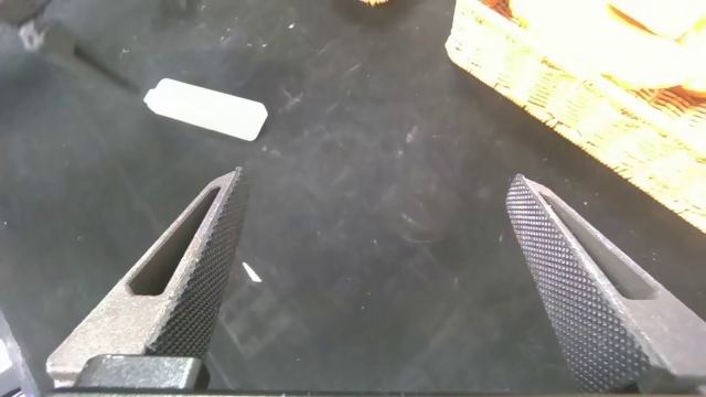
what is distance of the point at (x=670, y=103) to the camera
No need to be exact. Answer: Approx. 29 cm
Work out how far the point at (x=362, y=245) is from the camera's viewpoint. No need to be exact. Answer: Approx. 29 cm
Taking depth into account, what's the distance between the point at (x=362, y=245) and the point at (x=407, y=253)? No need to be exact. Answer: Approx. 4 cm
